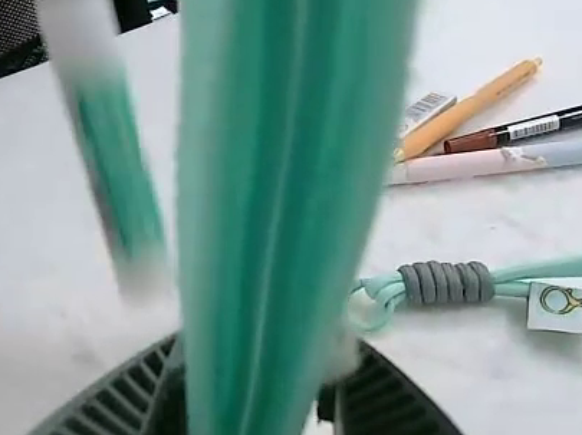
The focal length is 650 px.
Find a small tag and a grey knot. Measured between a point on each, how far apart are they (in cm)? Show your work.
Small tag: at (569, 307), depth: about 25.6 cm
Grey knot: at (444, 280), depth: about 27.4 cm
Gap across the image: about 4.4 cm
Depth gap = 27.4 - 25.6 = 1.8 cm
Total distance = sqrt(gap across the image^2 + depth gap^2) = sqrt(4.4^2 + 1.8^2) = 4.8 cm
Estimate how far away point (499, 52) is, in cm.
43.2
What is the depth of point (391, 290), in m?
0.278
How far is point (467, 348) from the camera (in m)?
0.264
